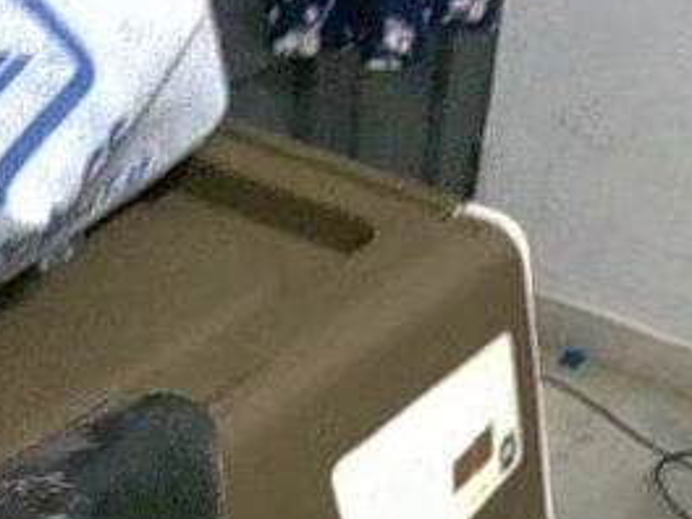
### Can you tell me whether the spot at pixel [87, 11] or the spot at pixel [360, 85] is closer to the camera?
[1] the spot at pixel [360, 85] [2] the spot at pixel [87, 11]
[2]

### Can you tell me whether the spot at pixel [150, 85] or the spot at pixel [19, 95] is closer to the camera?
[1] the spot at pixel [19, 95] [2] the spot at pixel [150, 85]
[1]

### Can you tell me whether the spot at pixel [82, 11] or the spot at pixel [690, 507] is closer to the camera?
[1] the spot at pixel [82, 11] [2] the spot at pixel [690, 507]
[1]

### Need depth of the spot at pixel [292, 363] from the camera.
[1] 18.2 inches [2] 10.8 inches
[2]

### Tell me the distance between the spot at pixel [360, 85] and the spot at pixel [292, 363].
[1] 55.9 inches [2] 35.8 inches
[2]

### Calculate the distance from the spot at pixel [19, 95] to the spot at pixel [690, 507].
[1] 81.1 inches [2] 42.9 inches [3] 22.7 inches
[2]

